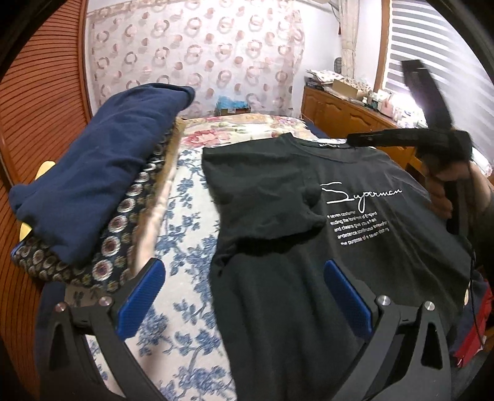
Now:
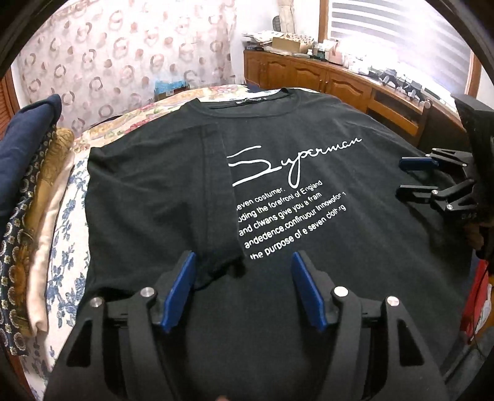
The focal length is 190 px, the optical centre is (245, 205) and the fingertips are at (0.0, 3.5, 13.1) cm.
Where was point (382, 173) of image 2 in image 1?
[411, 216]
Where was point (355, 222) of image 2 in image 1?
[394, 239]
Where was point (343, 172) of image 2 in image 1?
[388, 210]
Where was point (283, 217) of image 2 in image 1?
[356, 227]
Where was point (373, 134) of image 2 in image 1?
[410, 188]
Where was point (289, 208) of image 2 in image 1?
[359, 223]
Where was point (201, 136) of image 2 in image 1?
[299, 163]
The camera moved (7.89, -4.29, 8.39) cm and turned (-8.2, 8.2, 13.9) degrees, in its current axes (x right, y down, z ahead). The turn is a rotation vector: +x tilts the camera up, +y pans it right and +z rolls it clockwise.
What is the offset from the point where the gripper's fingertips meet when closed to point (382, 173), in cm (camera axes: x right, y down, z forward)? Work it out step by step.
Same point in image 1: (411, 216)
Lens distortion: too large to triangulate
Estimated depth ~ 17.1 cm
Right of the camera ~ 15.5 cm
Down from the camera ~ -3.5 cm
Offset = (right, down, depth) - fingertips = (15.5, -3.5, 17.1) - (0.0, 3.5, 13.1) = (15.5, -7.0, 4.0) cm
Would the fingertips close on that exact spot? no
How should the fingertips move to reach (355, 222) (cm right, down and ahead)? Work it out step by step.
Same point in image 1: (394, 239)
Lens distortion: too large to triangulate
Estimated depth ~ 13.2 cm
Right of the camera ~ 8.8 cm
Down from the camera ~ 1.4 cm
Offset = (right, down, depth) - fingertips = (8.8, 1.4, 13.2) - (0.0, 3.5, 13.1) = (8.8, -2.1, 0.1) cm
Would the fingertips close on that exact spot? no
